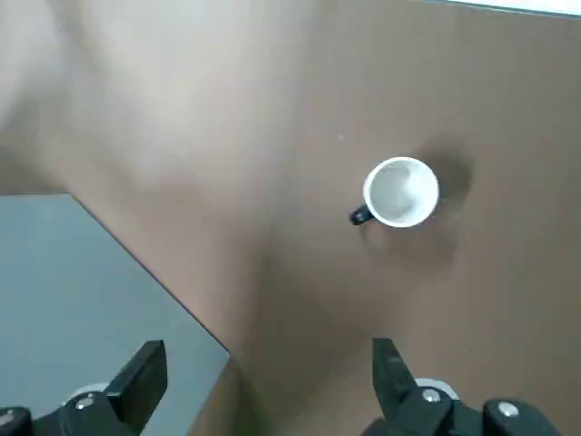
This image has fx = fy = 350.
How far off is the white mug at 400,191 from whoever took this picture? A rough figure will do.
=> 55 centimetres.
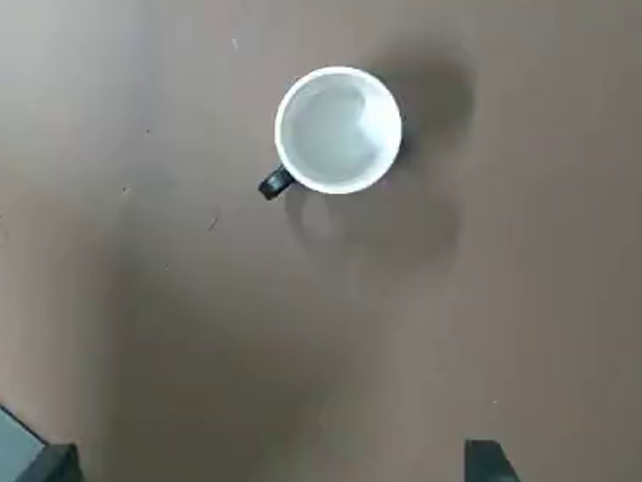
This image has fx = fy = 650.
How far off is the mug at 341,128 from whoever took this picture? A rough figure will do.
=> 57 centimetres.
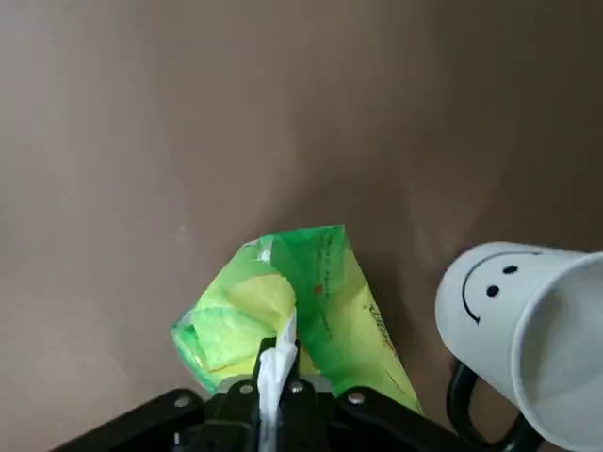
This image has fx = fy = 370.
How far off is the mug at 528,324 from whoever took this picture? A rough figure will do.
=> 16 centimetres.
